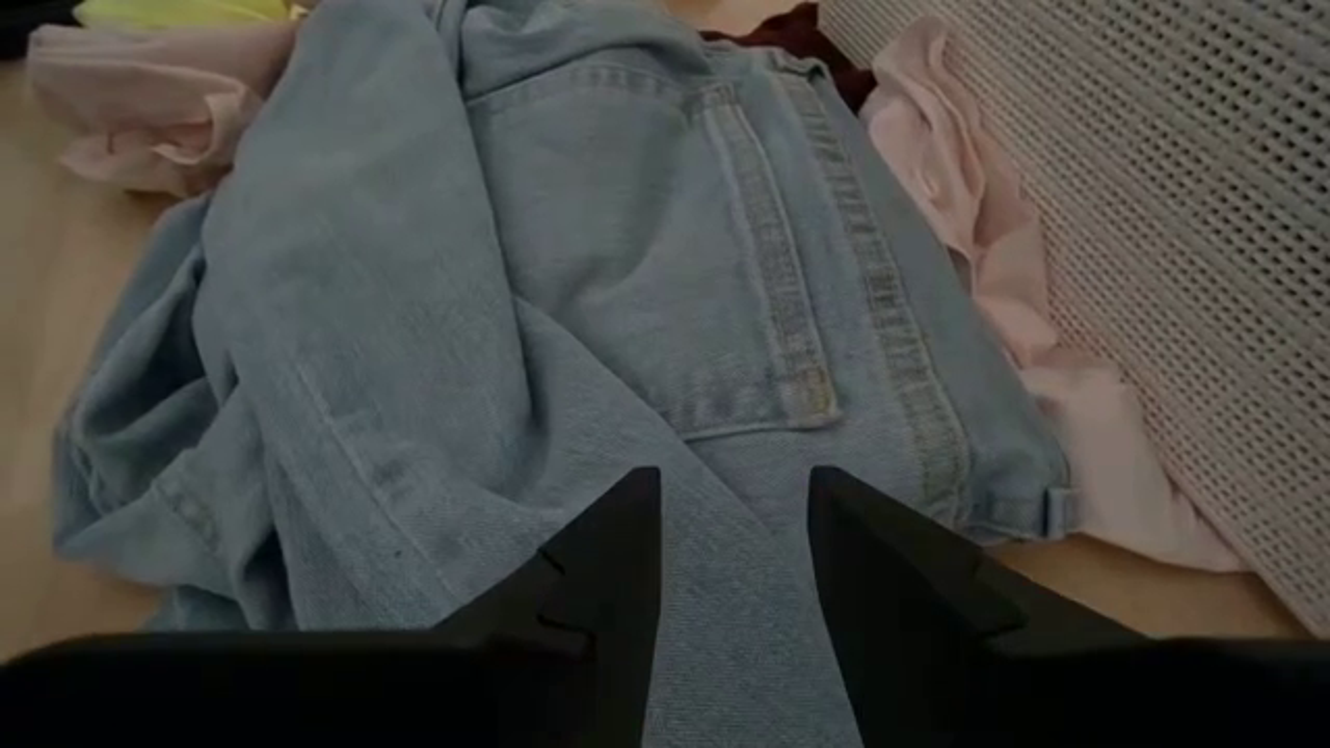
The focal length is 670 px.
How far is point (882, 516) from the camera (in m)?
0.09
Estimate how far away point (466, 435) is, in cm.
18.0
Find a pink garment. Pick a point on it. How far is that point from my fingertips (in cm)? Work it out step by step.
Where the fingertips would meet: at (734, 493), depth ≈ 10.9 cm
Pink garment: at (952, 167), depth ≈ 23.2 cm
Ahead = object depth − fingertip depth = 23.2 − 10.9 = 12.3 cm
Right of the fingertips ≈ 8.8 cm
Down from the fingertips ≈ -9.2 cm
Total distance = √(ahead² + right² + down²) = √(12.3² + 8.8² + (-9.2)²) = 17.7 cm
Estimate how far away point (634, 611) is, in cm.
7.7
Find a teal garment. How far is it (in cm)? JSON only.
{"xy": [555, 262], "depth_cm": 21.1}
